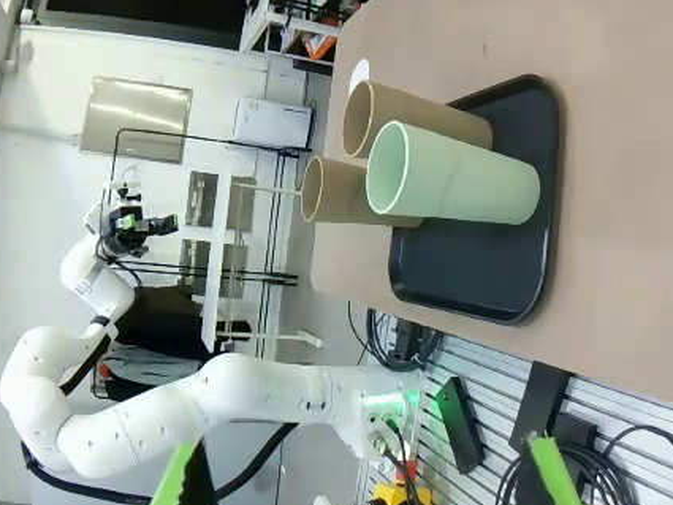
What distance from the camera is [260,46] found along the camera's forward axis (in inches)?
164.60

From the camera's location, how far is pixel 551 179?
1.723ft

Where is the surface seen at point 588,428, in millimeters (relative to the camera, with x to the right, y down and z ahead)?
(304, 207, 614)

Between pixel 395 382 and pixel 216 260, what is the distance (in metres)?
2.817

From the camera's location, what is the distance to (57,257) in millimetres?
4060

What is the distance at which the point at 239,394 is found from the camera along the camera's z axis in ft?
3.001

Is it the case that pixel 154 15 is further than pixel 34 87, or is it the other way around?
pixel 154 15

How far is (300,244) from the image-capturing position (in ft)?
14.358

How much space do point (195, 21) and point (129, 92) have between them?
0.878m

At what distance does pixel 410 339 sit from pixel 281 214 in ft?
12.018

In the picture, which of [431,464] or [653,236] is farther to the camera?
[431,464]

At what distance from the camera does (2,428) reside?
3915 mm

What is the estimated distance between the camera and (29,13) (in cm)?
390.4

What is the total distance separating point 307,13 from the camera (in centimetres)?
313.9

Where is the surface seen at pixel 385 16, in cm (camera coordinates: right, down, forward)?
(9.0, -43.4, 98.0)

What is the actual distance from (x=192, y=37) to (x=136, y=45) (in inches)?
19.47

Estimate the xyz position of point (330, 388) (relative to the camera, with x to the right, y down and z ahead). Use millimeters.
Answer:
(-11, 246, 1009)

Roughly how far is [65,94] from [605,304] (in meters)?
4.492

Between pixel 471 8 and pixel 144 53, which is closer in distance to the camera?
pixel 471 8

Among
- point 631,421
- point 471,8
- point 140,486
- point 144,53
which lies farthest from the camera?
point 144,53

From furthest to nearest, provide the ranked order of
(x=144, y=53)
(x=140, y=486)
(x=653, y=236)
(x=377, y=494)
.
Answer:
1. (x=144, y=53)
2. (x=140, y=486)
3. (x=377, y=494)
4. (x=653, y=236)

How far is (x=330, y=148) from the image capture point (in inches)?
47.27

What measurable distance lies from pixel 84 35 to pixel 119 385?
9.154 ft
